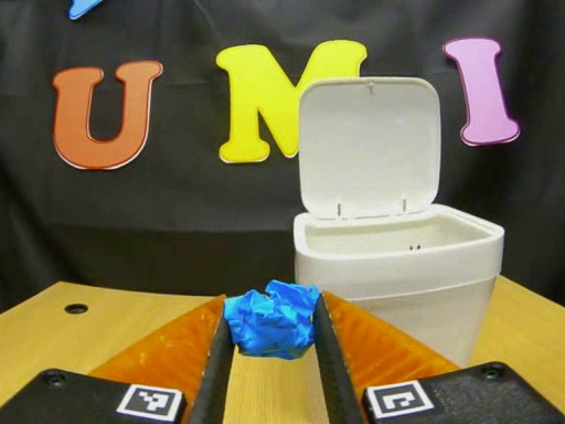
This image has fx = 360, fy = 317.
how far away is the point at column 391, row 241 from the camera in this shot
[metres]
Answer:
about 0.405m
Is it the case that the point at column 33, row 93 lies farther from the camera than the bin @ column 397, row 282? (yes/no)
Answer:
yes
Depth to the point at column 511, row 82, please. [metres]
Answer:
about 0.640m
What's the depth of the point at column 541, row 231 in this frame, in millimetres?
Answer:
about 697mm
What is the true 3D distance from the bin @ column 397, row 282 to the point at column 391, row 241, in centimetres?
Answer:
about 17.0cm
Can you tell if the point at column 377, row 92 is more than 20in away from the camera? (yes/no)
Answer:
no
